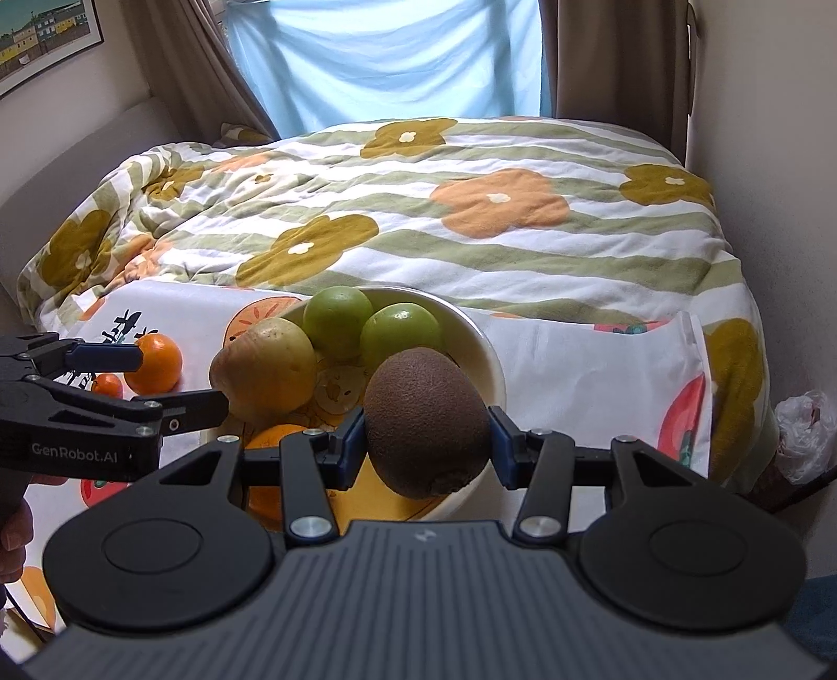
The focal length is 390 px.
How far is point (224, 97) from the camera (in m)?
1.407
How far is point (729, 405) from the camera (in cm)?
37.3
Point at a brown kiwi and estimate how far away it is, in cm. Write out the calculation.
Position in the image: (427, 421)
Opposite edges: (366, 429), (489, 416)
Apparent size = √((489 - 366)² + (429 - 416)²) = 124 px
Actual size ≈ 4.0 cm
Depth = focal length × actual size / apparent size = 390 × 4.0 / 124 = 12.6 cm
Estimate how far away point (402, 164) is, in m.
0.959
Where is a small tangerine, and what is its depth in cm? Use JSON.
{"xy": [108, 386], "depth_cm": 28.5}
